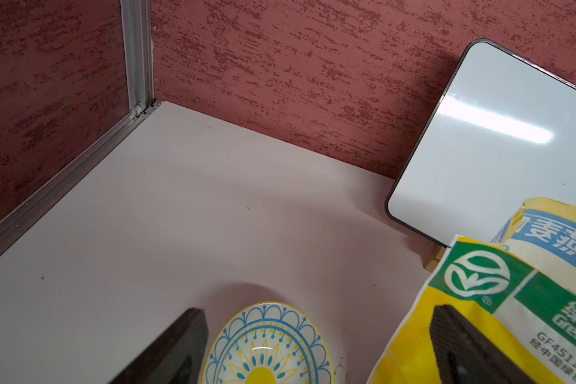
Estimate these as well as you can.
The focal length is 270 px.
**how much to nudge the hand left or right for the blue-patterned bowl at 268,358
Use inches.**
2.2 inches left.

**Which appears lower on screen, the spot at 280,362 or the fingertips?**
The spot at 280,362.

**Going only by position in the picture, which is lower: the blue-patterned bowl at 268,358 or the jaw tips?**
The blue-patterned bowl at 268,358.

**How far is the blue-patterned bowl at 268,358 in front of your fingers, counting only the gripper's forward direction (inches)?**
Approx. 4.2 inches.

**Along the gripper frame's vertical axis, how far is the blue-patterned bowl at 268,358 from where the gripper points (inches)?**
8.3 inches down.

